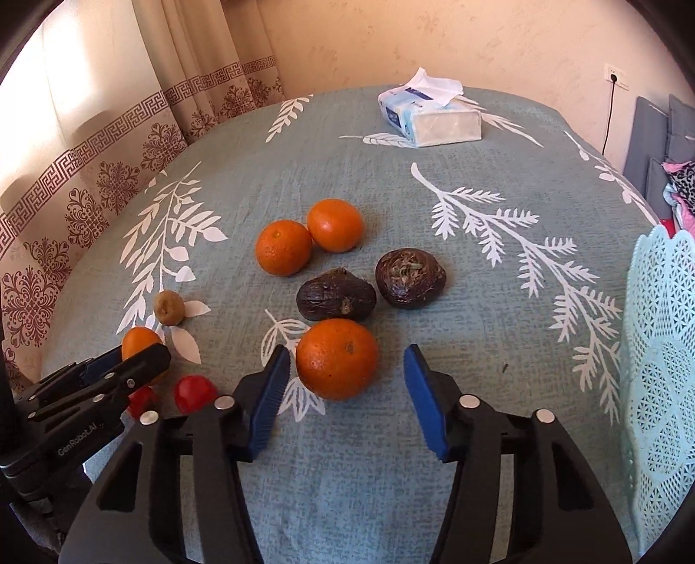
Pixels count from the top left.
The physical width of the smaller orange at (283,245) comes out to 0.038 m.
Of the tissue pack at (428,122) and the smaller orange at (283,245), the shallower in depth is the smaller orange.
